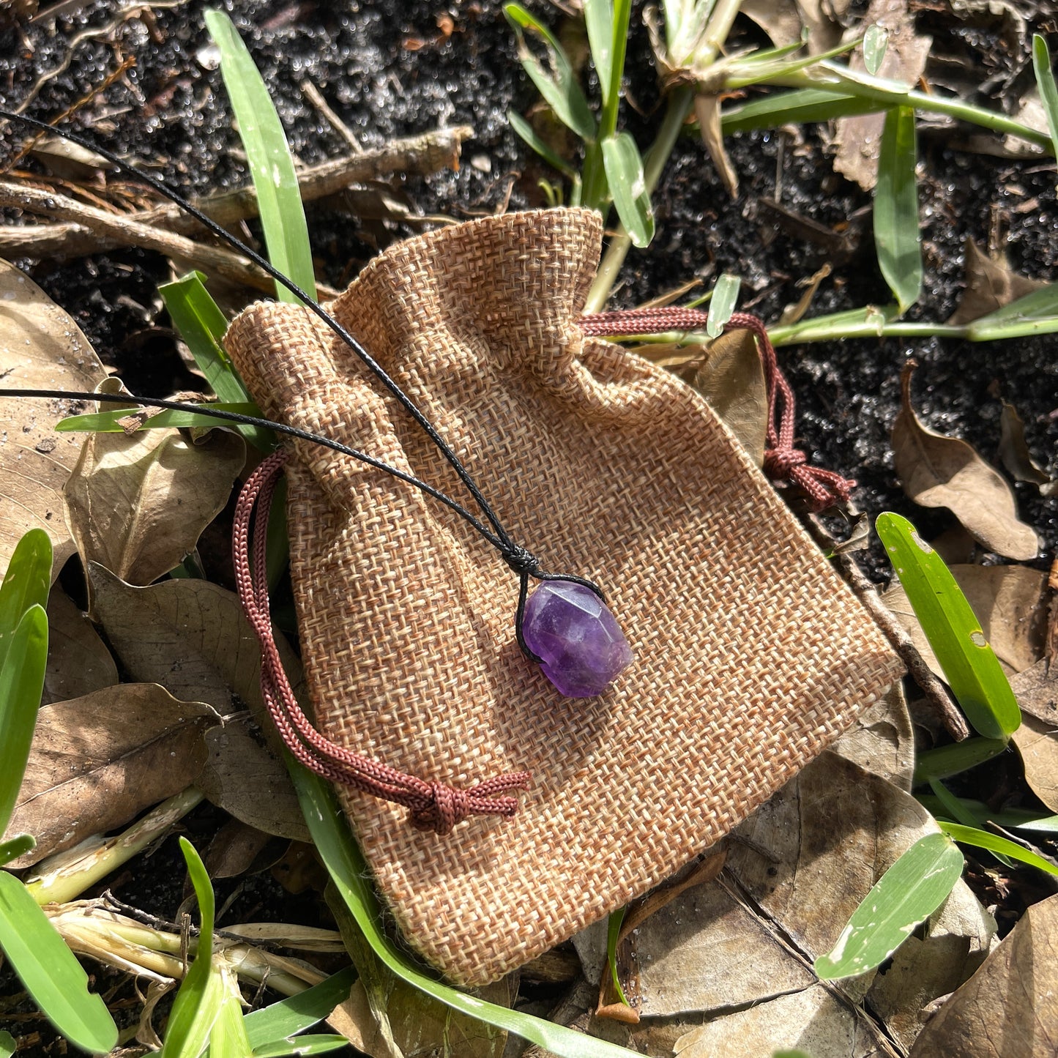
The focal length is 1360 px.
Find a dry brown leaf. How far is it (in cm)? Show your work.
Location: (842, 869)
Edge pixels: (766, 803), (974, 968)
Span in the image = √((974 - 766)² + (968 - 803)²) = 265 px
Physical span ≈ 4.4 cm
Distance = focal length × physical span / span in the image = 1360 × 4.4 / 265 = 22.6 cm
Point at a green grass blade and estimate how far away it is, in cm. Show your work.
Location: (266, 159)
Edge pixels: (222, 13), (311, 296)
Span in the image = √((311 - 222)² + (296 - 13)²) = 297 px
Physical span ≈ 5.0 cm
Distance = focal length × physical span / span in the image = 1360 × 5.0 / 297 = 22.9 cm
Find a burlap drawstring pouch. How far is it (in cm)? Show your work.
Location: (458, 601)
Edge pixels: (421, 236), (638, 892)
Span in the image = √((638 - 421)² + (892 - 236)²) = 691 px
Physical span ≈ 11.0 cm
Distance = focal length × physical span / span in the image = 1360 × 11.0 / 691 = 21.6 cm
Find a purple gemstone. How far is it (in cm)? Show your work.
Location: (575, 638)
Edge pixels: (541, 584), (605, 689)
Span in the image = √((605 - 541)² + (689 - 584)²) = 123 px
Physical span ≈ 1.9 cm
Distance = focal length × physical span / span in the image = 1360 × 1.9 / 123 = 21.0 cm
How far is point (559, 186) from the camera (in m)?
0.268
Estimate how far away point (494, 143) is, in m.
0.265
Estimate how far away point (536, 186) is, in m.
0.268
